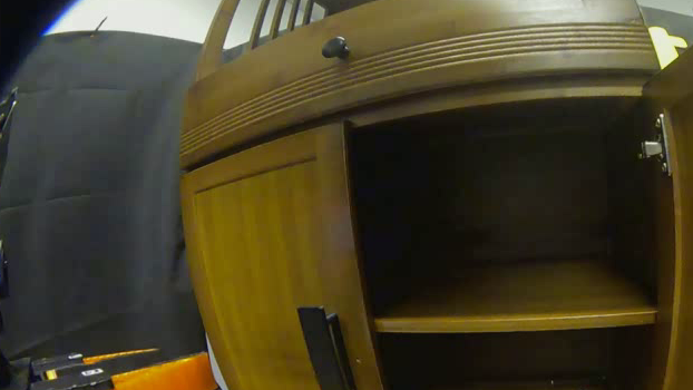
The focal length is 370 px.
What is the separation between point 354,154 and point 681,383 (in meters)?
0.366

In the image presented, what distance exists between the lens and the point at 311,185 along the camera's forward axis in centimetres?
35.3

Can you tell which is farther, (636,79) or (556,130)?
(556,130)

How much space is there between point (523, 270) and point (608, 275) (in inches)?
5.26

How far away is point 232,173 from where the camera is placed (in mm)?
411

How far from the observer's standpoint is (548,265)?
45.1 centimetres

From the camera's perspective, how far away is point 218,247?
1.400 feet

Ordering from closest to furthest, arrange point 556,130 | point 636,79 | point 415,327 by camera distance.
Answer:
point 636,79 < point 415,327 < point 556,130

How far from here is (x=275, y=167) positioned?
377 millimetres

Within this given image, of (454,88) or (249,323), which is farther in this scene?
(249,323)

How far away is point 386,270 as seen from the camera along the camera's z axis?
38.0cm

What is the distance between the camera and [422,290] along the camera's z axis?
0.437 metres

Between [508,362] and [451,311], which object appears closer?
[451,311]

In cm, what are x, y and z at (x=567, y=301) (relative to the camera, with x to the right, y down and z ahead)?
(21.2, 11.4, 28.1)

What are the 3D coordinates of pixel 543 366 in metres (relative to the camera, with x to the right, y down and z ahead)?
(0.354, 0.361, 0.517)

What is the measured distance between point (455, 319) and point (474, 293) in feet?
0.290

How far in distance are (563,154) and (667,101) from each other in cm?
37.0

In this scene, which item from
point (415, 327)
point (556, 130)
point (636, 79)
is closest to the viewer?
point (636, 79)

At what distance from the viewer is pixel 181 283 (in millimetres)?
1005

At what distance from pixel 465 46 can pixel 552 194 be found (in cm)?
37.1

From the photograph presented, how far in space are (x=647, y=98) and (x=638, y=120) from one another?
0.045m

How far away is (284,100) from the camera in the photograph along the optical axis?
37.7 cm

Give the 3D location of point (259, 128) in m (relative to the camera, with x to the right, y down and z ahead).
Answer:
(-0.102, -0.086, 0.391)
